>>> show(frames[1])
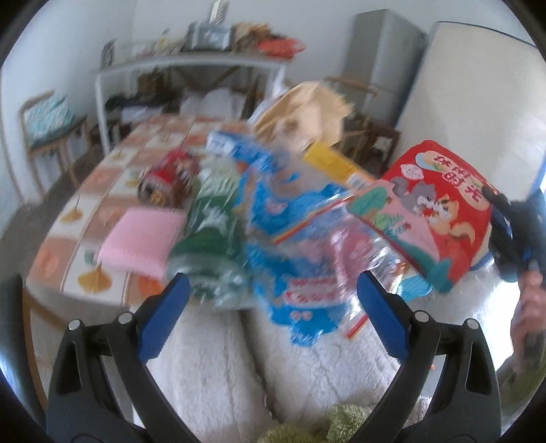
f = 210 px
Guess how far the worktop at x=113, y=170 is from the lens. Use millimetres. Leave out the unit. 358
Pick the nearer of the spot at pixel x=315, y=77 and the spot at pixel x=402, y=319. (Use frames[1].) spot at pixel x=402, y=319
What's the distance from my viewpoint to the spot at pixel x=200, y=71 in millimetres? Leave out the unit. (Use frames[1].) 1784
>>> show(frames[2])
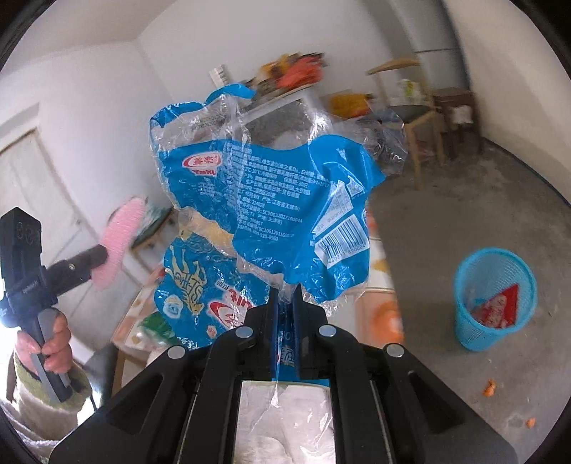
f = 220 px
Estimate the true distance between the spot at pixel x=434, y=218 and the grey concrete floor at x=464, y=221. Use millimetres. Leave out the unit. 159
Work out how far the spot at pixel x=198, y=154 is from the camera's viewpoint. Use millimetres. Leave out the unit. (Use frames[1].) 470
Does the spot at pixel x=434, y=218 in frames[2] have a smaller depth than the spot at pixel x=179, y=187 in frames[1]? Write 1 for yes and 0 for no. 0
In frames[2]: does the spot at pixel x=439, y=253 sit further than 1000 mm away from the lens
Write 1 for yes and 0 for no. 0
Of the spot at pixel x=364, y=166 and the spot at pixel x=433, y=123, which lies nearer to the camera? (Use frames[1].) spot at pixel x=433, y=123
